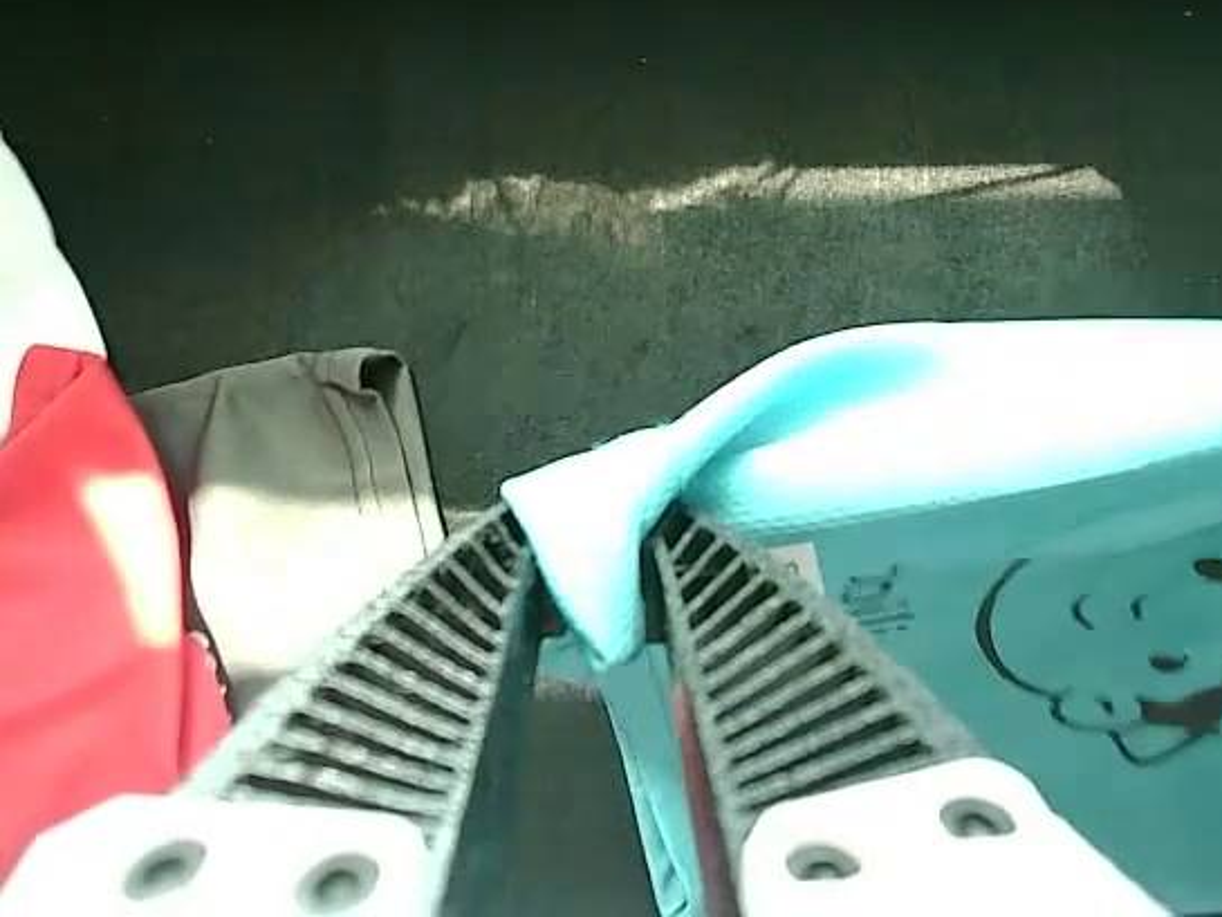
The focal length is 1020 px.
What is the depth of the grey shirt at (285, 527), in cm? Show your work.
Physical size ≈ 7.3 cm
Endpoints: (189, 553), (434, 488)
Size in pixels = √((434 - 189)² + (553 - 488)²) = 253 px
Depth = focal length × physical size / size in pixels = 1020 × 7.3 / 253 = 29.4 cm
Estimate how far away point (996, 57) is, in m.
0.354
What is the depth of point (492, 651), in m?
0.102
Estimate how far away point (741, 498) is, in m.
0.135
